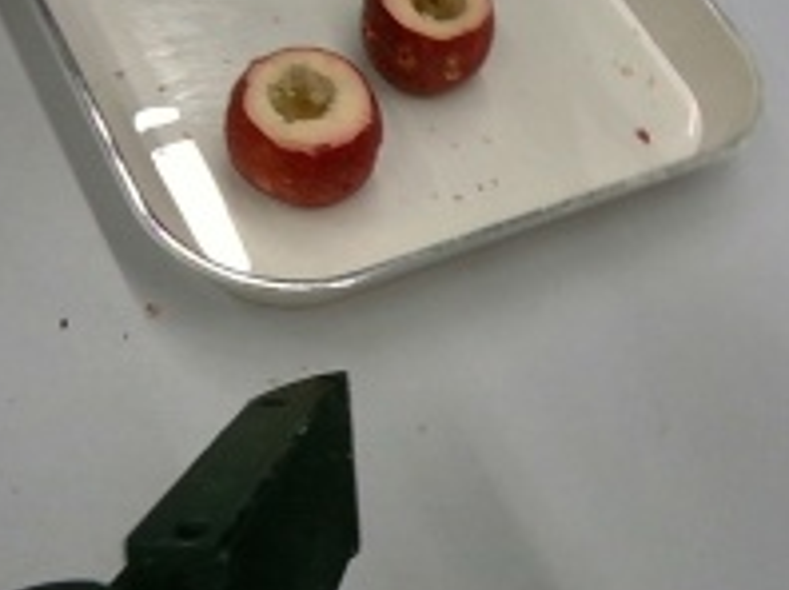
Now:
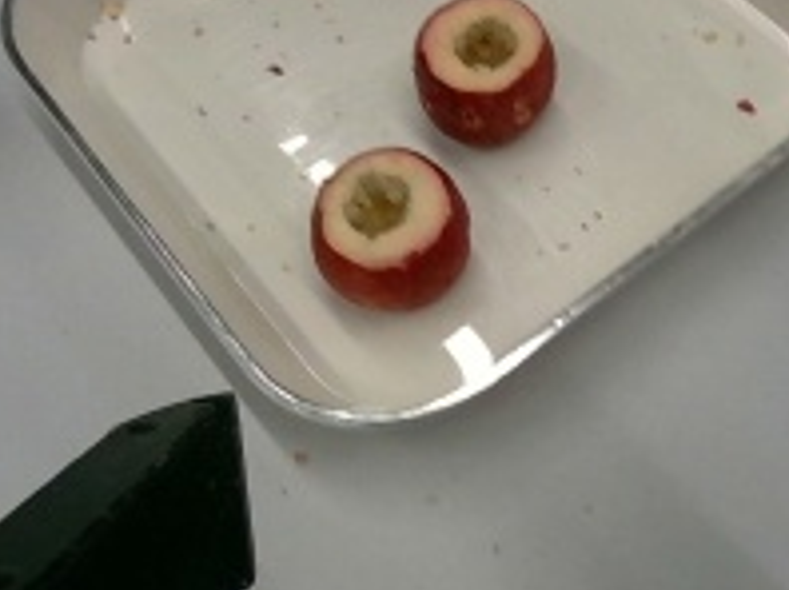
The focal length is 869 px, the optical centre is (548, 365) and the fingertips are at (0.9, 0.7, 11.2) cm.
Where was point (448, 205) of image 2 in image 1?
[368, 116]
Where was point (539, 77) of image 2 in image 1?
[478, 43]
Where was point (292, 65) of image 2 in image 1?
out of view
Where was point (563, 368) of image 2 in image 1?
[429, 300]
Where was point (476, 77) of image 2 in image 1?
[421, 22]
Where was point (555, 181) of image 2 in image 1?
[464, 141]
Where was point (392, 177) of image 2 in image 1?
[322, 76]
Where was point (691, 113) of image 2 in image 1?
[596, 125]
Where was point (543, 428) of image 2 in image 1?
[397, 346]
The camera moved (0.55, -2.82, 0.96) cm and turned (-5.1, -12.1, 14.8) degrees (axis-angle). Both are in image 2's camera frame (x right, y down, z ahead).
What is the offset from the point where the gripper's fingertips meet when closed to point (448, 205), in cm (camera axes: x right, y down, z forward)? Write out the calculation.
Match in image 1: (368, 116)
Lens distortion: small
Corrected for the turn = (368, 116) rotated by (5.1, 12.1, -14.8) degrees = (483, 70)
Disparity in y = 70 - 205 = -135 px
Pixels from centre = 70 - 365 = -295 px
Depth = (focal length × move down - pixels from centre × move ahead) / disparity = (869 × (-2.82) - (-295) × 0.96) / (-135) = (-2450.58 - (-283.2)) / (-135) = -2167.38 / (-135) = 16.1 cm
Right of the camera = (x - centre x) × depth / focal length = (448 - 548) × 16.1 / 869 = -1.9 cm
Down from the camera = (y - centre y) × depth / focal length = (205 - 365) × 16.1 / 869 = -3.0 cm
Offset = (right, down, depth) - fingertips = (-1.9, -3.0, 16.1) - (0.9, 0.7, 11.2) = (-2.8, -3.7, 4.9) cm
Between the fingers? no
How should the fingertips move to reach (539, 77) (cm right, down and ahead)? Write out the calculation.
Match in image 1: (478, 43)
Lens distortion: small
Corrected for the turn = (478, 43) rotated by (5.1, 12.1, -14.8) degrees = (568, -40)
Disparity in y = -40 - 77 = -117 px
Pixels from centre = -40 - 365 = -405 px
Depth = (focal length × move down - pixels from centre × move ahead) / disparity = (869 × (-2.82) - (-405) × 0.96) / (-117) = (-2450.58 - (-388.8)) / (-117) = -2061.78 / (-117) = 17.6 cm
Right of the camera = (x - centre x) × depth / focal length = (539 - 548) × 17.6 / 869 = -0.2 cm
Down from the camera = (y - centre y) × depth / focal length = (77 - 365) × 17.6 / 869 = -5.8 cm
Offset = (right, down, depth) - fingertips = (-0.2, -5.8, 17.6) - (0.9, 0.7, 11.2) = (-1.1, -6.5, 6.4) cm
Between the fingers? no
